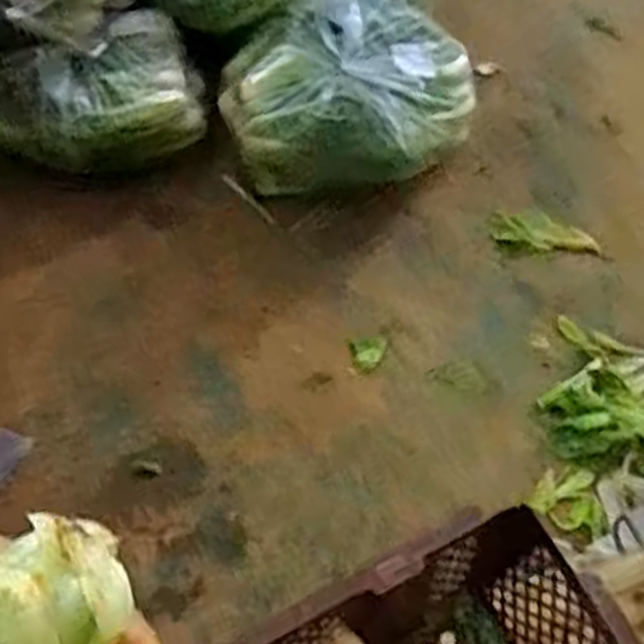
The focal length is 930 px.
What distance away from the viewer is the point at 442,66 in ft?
4.692

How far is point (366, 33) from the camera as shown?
1.379m

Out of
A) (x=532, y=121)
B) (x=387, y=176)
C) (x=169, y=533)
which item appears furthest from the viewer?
(x=532, y=121)

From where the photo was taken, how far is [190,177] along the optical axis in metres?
1.448

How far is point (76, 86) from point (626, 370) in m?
0.922

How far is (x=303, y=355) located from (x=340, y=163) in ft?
0.989

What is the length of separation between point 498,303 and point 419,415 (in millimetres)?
214

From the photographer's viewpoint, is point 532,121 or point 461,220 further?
point 532,121

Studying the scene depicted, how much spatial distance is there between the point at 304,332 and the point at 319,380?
0.084 metres

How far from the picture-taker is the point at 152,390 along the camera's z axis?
4.523ft

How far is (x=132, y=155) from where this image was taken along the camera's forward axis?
4.714 feet

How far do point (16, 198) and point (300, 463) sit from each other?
59.7 centimetres

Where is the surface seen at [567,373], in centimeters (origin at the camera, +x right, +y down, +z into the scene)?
(36.9, 7.7, 138.9)

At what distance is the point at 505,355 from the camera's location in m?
1.406

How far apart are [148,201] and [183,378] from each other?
0.933ft

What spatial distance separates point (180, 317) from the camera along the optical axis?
1.408 m

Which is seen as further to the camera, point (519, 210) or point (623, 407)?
point (519, 210)

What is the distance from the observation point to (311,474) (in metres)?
1.475

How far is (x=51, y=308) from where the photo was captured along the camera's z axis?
141.4 centimetres

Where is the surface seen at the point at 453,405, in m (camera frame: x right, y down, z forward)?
(0.200, 0.127, 1.401)

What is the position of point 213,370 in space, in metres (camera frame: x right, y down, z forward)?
(-0.162, 0.072, 1.378)

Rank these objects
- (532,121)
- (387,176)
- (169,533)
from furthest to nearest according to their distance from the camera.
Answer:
1. (532,121)
2. (387,176)
3. (169,533)

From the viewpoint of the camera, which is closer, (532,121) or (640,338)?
(640,338)
